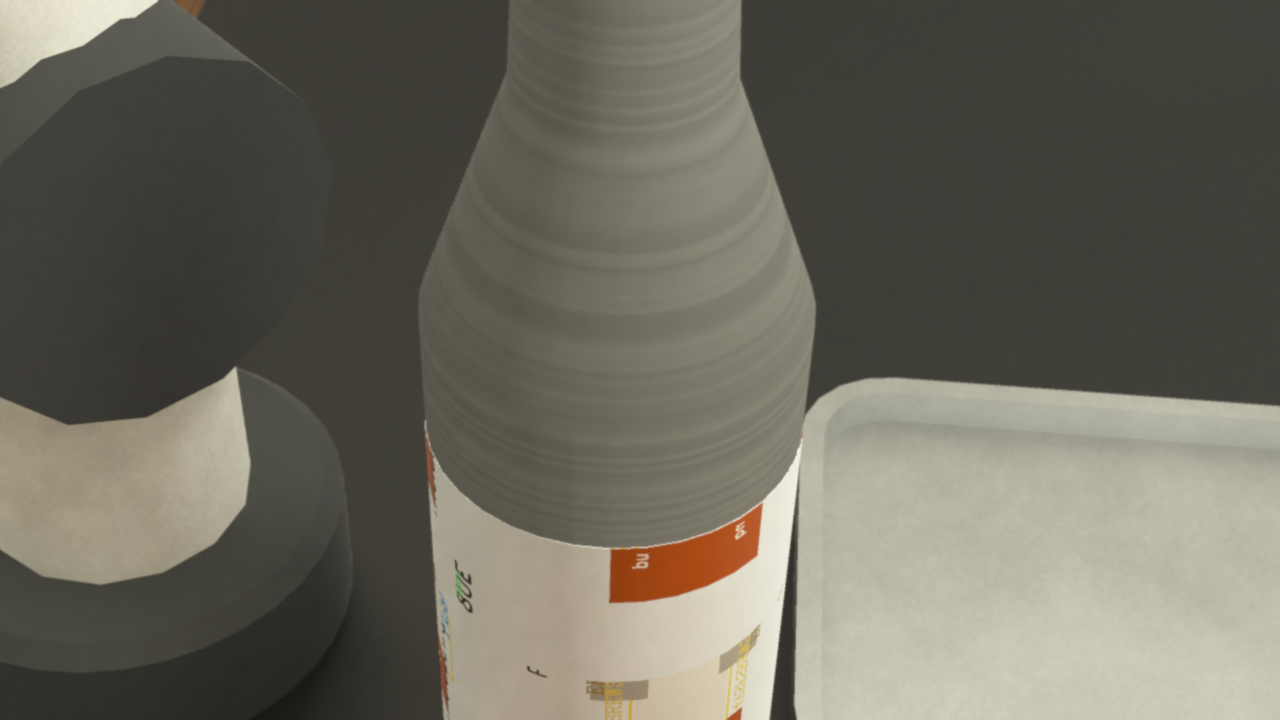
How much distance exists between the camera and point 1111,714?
0.397 metres

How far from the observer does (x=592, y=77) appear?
0.788ft

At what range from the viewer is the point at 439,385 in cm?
27.5

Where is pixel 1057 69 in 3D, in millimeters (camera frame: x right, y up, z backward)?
(132, 92, -593)

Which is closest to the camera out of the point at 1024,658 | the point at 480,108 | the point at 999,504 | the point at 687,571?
the point at 687,571

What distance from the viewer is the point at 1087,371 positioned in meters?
0.484

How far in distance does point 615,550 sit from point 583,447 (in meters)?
0.021

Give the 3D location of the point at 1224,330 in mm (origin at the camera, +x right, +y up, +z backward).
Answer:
(155, 8, -498)

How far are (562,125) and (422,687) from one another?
0.188m

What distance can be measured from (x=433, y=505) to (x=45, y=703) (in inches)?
4.63

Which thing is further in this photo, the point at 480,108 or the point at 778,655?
the point at 480,108

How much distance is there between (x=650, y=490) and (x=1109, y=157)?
329mm

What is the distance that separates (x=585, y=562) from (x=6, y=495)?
0.469 ft

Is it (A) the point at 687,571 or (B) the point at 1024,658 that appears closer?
(A) the point at 687,571

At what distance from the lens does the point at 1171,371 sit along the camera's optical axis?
48.5 centimetres

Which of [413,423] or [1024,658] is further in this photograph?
[413,423]

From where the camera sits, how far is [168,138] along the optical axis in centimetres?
30.6

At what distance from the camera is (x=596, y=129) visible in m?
0.245

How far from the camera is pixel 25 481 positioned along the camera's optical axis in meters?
0.357

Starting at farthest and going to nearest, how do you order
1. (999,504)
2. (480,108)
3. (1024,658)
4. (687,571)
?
(480,108) > (999,504) > (1024,658) > (687,571)

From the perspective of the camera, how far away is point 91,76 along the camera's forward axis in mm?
292

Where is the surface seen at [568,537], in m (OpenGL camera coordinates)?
(-0.011, -0.026, -0.276)

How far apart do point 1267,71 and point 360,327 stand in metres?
0.304
